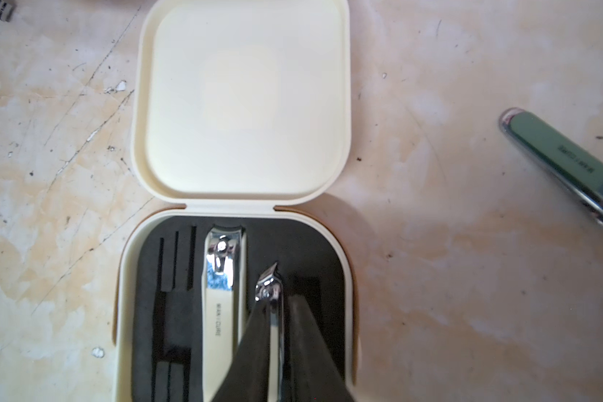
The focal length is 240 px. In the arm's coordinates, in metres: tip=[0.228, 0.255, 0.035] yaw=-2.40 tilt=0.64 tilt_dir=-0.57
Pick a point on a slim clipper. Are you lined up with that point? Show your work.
Slim clipper: pixel (270, 298)
Spot straight below the gripper: (282, 308)
Offset right in the picture ≈ -0.005 m
Offset up in the picture ≈ 0.005 m
Picture right, in the arm's axes = (cos(yaw), sin(yaw)) = (cos(-2.40), sin(-2.40)) = (-0.737, -0.675)
Picture up, in the arm's axes = (-sin(yaw), cos(yaw)) = (0.675, -0.737)
Move = offset right · picture right + offset up · picture up = -0.005 · (-0.737, -0.675) + 0.005 · (0.675, -0.737) = (0.007, 0.000) m
Target = tip + move = (0.228, 0.255) + (0.007, 0.000) = (0.235, 0.255) m
Length of the move = √(0.007² + 0.000²) = 0.007 m
Lined up (within 0.02 m)? 0.007 < 0.02, so yes
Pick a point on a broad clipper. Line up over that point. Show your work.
Broad clipper: pixel (222, 287)
Spot straight below the gripper: (282, 308)
Offset right in the picture ≈ -0.026 m
Offset up in the picture ≈ 0.009 m
Picture right, in the arm's axes = (cos(yaw), sin(yaw)) = (cos(-2.40), sin(-2.40)) = (-0.737, -0.675)
Picture up, in the arm's axes = (-sin(yaw), cos(yaw)) = (0.675, -0.737)
Move = offset right · picture right + offset up · picture up = -0.026 · (-0.737, -0.675) + 0.009 · (0.675, -0.737) = (0.025, 0.011) m
Target = tip + move = (0.228, 0.255) + (0.025, 0.011) = (0.253, 0.266) m
Length of the move = √(0.025² + 0.011²) = 0.027 m
Lined up already (within 0.02 m)? 0.027 ≥ 0.02, so no
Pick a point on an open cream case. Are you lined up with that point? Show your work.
Open cream case: pixel (243, 86)
Spot straight below the gripper: (282, 308)
Offset right in the picture ≈ -0.024 m
Offset up in the picture ≈ 0.104 m
Picture right, in the arm's axes = (cos(yaw), sin(yaw)) = (cos(-2.40), sin(-2.40)) = (-0.737, -0.675)
Picture up, in the arm's axes = (-sin(yaw), cos(yaw)) = (0.675, -0.737)
Move = offset right · picture right + offset up · picture up = -0.024 · (-0.737, -0.675) + 0.104 · (0.675, -0.737) = (0.088, -0.060) m
Target = tip + move = (0.228, 0.255) + (0.088, -0.060) = (0.316, 0.195) m
Length of the move = √(0.088² + (-0.060)²) = 0.107 m
Lined up (within 0.02 m)? 0.107 ≥ 0.02, so no
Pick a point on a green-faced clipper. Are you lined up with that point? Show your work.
Green-faced clipper: pixel (563, 167)
Spot straight below the gripper: (282, 308)
Offset right in the picture ≈ 0.116 m
Offset up in the picture ≈ 0.057 m
Picture right, in the arm's axes = (cos(yaw), sin(yaw)) = (cos(-2.40), sin(-2.40)) = (-0.737, -0.675)
Picture up, in the arm's axes = (-sin(yaw), cos(yaw)) = (0.675, -0.737)
Move = offset right · picture right + offset up · picture up = 0.116 · (-0.737, -0.675) + 0.057 · (0.675, -0.737) = (-0.047, -0.120) m
Target = tip + move = (0.228, 0.255) + (-0.047, -0.120) = (0.181, 0.135) m
Length of the move = √((-0.047)² + (-0.120)²) = 0.129 m
Lined up (within 0.02 m)? 0.129 ≥ 0.02, so no
